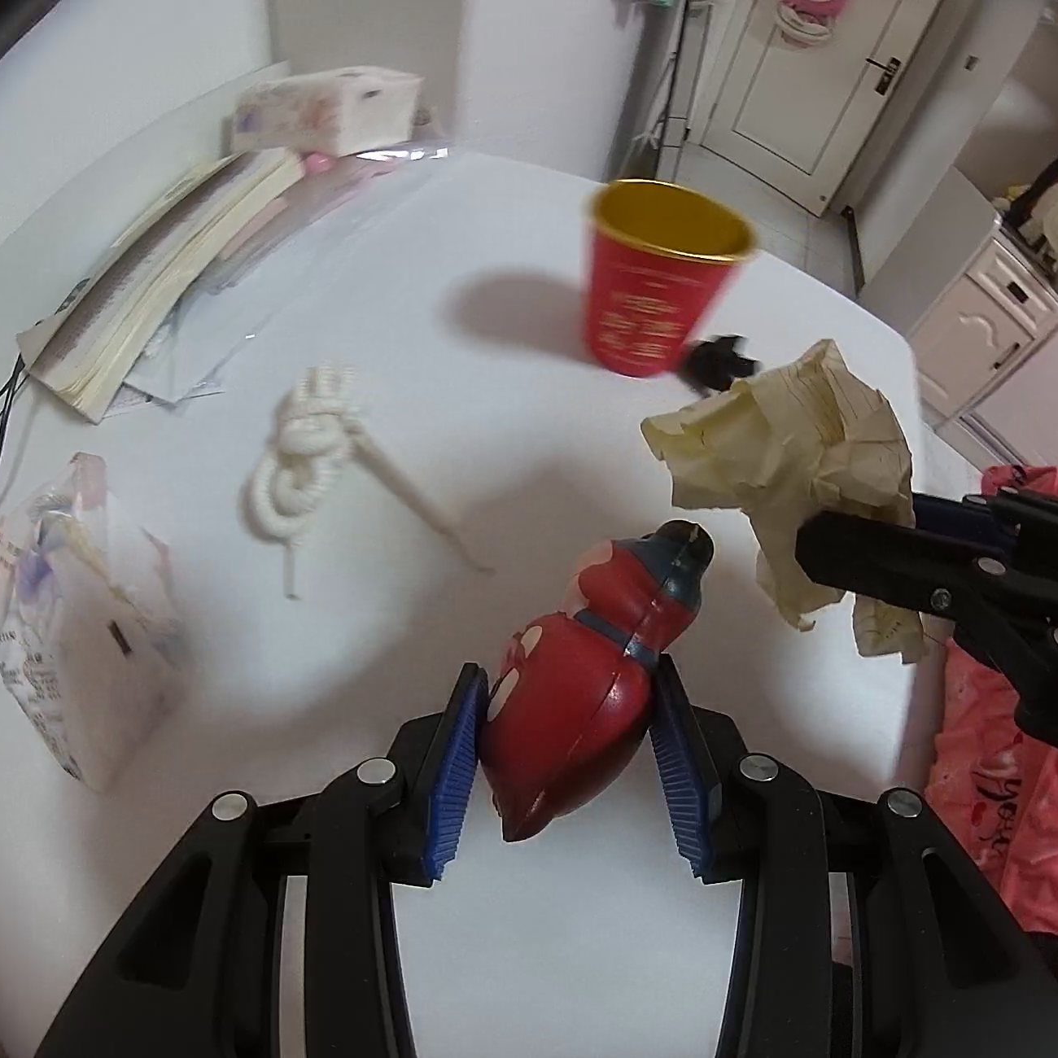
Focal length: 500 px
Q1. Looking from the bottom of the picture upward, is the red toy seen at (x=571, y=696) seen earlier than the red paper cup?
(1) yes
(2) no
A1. (1) yes

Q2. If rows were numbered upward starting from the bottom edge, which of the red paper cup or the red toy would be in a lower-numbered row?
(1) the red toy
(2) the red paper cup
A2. (1) the red toy

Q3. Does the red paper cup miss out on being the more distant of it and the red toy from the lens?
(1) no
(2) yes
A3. (1) no

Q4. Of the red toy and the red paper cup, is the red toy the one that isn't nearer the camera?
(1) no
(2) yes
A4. (1) no

